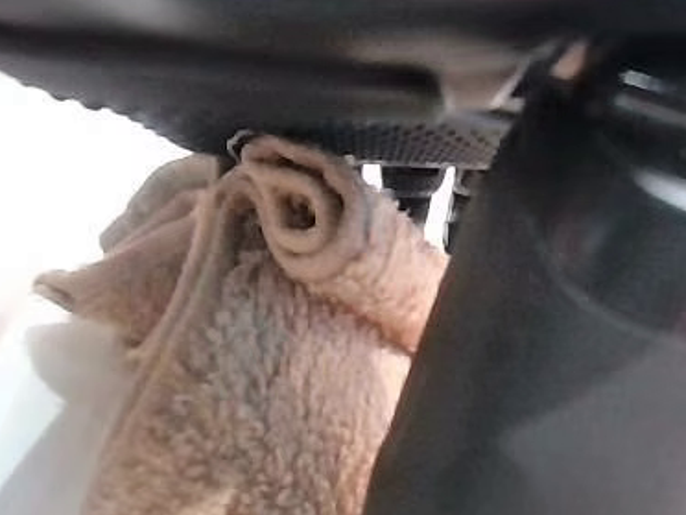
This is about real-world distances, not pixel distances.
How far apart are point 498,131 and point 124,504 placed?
7.8cm

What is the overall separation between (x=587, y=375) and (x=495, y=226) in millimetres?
16

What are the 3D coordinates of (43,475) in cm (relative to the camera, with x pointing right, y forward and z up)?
(-6.7, 12.6, -4.9)

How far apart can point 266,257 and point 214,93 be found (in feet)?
0.090

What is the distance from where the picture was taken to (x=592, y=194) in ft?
0.151

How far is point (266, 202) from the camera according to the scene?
8.0 centimetres

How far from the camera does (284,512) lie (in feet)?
0.279

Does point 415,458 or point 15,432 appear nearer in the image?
point 415,458

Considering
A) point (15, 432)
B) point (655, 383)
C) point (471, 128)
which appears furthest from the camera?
point (15, 432)

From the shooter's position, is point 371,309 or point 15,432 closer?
point 371,309

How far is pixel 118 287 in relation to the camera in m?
0.109

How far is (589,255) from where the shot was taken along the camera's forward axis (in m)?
0.046

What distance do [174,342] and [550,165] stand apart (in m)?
0.059

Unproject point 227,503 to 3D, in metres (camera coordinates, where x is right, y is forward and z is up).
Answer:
(-0.018, 0.085, -0.038)

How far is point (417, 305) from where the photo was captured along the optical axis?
3.51 inches

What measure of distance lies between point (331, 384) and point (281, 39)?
5.3 cm

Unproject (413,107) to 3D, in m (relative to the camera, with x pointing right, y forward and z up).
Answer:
(0.008, 0.063, 0.016)

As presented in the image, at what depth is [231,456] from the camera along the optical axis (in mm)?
85

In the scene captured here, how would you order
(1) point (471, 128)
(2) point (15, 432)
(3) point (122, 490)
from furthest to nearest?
(2) point (15, 432) → (3) point (122, 490) → (1) point (471, 128)

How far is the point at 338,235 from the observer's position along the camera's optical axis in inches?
3.22

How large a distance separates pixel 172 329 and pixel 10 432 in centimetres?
7.0

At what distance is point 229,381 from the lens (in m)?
0.085
